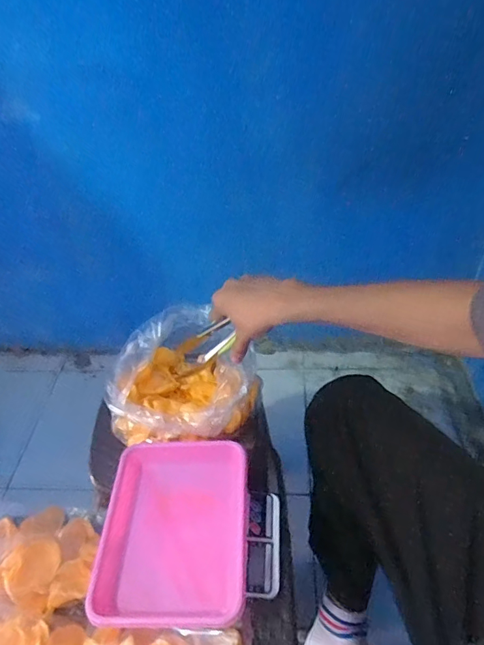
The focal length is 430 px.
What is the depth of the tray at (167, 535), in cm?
56.3
